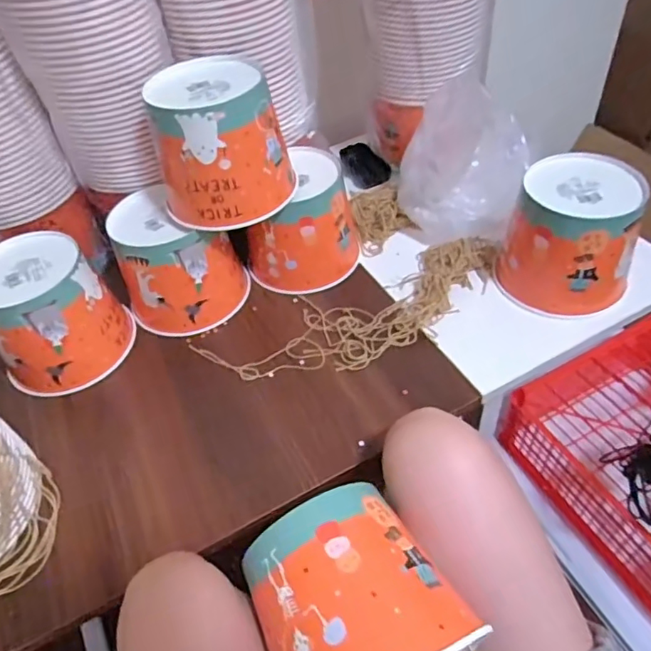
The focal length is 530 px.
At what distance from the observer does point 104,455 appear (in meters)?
0.586

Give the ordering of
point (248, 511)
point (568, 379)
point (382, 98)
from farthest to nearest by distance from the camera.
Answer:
point (568, 379) > point (382, 98) > point (248, 511)

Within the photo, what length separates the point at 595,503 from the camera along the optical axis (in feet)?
2.764

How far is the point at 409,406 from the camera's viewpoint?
59.0 cm

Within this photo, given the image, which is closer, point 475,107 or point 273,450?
point 273,450

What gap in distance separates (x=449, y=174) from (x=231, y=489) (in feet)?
1.639

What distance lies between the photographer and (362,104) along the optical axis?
880mm

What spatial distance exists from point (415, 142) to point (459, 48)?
141mm

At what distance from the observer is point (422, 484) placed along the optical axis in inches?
17.81

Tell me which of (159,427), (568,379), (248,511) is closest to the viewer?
(248,511)

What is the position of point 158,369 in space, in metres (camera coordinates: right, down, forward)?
(-0.209, 0.055, 0.665)

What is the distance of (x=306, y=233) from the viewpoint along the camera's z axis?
26.20 inches

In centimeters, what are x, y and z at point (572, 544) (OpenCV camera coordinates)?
(40.7, 36.1, 87.8)

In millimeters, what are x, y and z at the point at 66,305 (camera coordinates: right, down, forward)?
(-287, -22, 591)

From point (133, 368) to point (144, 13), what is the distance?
1.359ft

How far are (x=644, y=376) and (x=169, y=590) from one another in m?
0.904

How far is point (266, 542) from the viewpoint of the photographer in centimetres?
40.9

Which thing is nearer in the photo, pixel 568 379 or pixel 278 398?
pixel 278 398

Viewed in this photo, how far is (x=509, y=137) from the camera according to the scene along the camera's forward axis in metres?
0.712

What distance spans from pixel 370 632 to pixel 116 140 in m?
0.608

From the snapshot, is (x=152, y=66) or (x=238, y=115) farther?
(x=152, y=66)

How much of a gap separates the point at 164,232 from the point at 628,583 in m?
0.862

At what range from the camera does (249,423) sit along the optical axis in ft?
1.963
